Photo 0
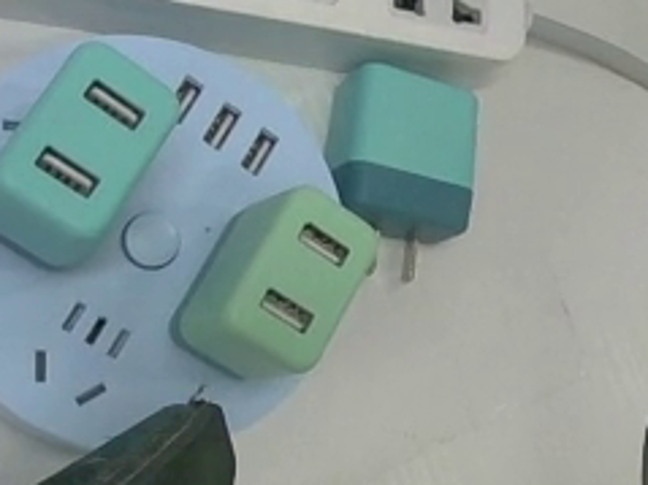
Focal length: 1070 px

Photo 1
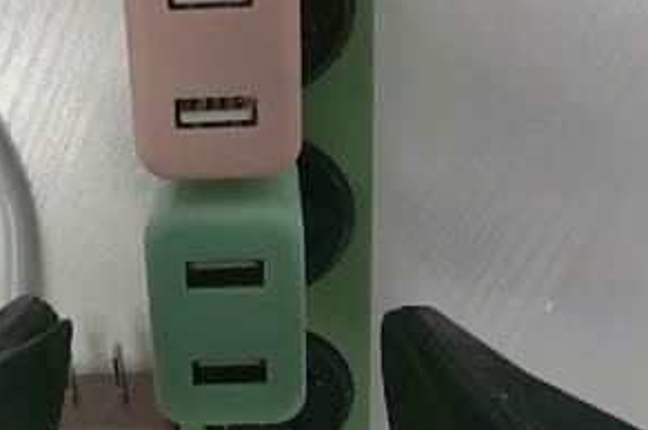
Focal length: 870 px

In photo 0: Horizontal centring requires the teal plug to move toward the right.
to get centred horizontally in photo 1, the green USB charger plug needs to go right.
